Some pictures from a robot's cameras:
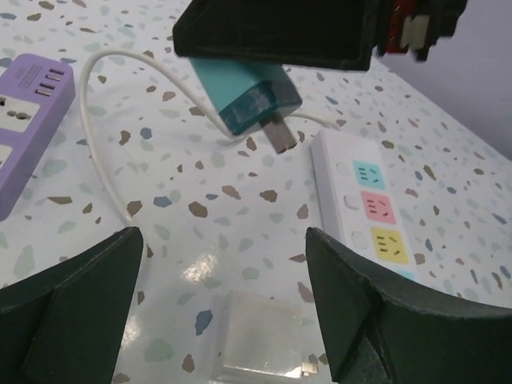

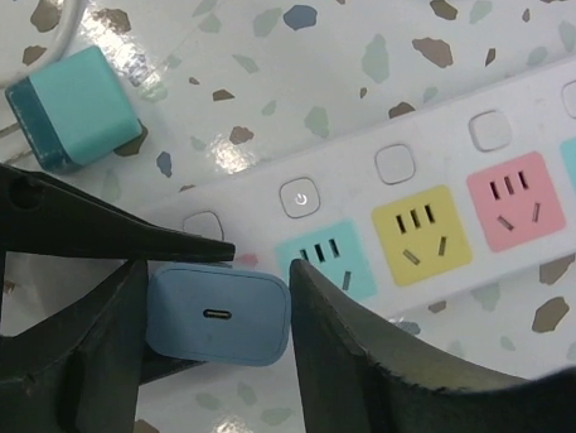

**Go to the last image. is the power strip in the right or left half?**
right

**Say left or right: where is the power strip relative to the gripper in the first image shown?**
left

